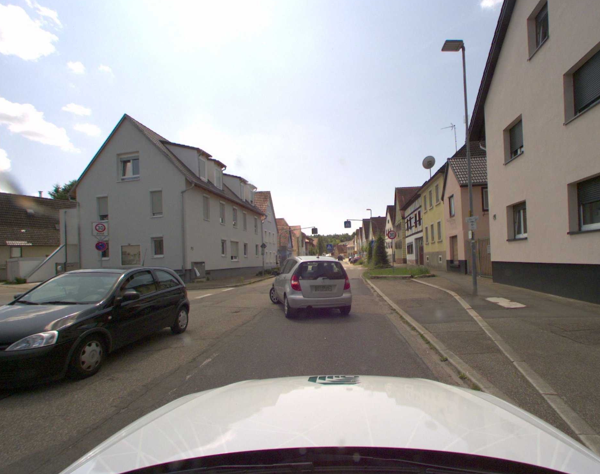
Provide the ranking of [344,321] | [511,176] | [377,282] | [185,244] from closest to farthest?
[344,321] → [511,176] → [377,282] → [185,244]

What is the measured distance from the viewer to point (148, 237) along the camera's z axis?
21688 millimetres

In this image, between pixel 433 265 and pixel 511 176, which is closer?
pixel 511 176

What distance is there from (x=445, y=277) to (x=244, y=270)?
19.3m

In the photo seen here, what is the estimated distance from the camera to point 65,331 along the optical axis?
4.34 metres

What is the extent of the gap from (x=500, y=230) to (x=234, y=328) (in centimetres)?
1057

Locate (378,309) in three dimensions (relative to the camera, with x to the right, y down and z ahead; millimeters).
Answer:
(2344, 2104, 8952)

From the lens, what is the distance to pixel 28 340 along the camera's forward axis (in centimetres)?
424

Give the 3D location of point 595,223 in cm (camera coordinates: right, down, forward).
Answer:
(713, -34, 693)

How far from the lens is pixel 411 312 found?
309 inches

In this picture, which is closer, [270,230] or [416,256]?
[416,256]

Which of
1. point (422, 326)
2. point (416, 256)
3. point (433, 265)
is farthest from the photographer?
point (416, 256)

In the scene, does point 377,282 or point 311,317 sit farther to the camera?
point 377,282

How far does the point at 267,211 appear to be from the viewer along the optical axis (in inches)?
1584

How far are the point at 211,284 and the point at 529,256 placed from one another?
16.1 m

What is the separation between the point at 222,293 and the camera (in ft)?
49.3

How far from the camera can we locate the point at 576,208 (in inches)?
295

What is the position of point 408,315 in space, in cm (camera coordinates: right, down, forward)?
(275, 196, 755)

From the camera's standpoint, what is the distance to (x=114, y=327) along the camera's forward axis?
4747 millimetres

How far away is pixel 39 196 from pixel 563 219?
168 feet

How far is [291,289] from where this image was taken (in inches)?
306

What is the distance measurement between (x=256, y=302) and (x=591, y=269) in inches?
379

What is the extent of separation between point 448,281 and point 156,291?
12525mm
